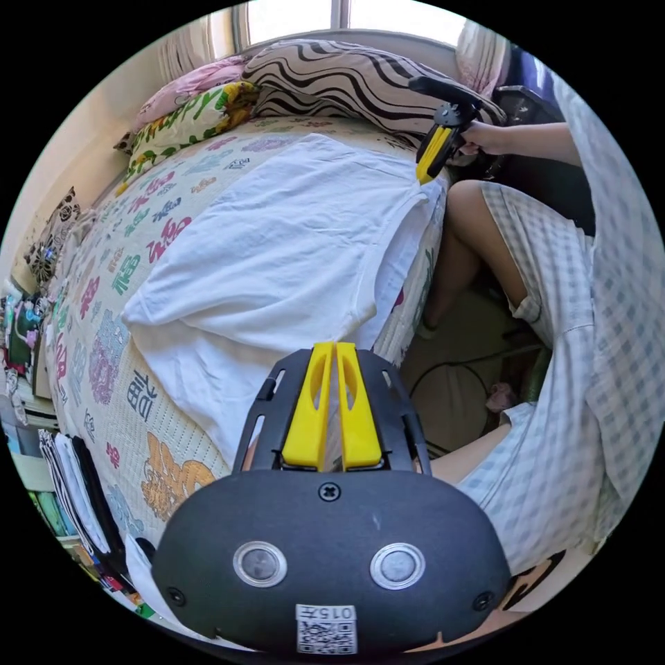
How far are point (178, 228) and point (458, 437) from each other?
Options: 567 millimeters | 1138 millimeters
-> 1138 millimeters
the depth at point (458, 437)?
Options: 673 millimeters | 343 millimeters
-> 673 millimeters
Estimate how far from the lens point (178, 228) is.
Options: 132 millimeters | 285 millimeters | 29 millimeters | 61 millimeters
-> 285 millimeters
